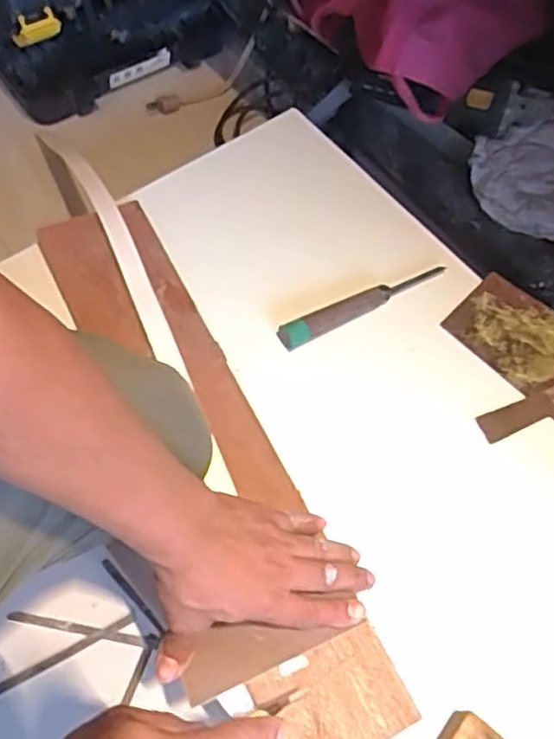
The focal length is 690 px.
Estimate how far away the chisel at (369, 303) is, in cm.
70.6
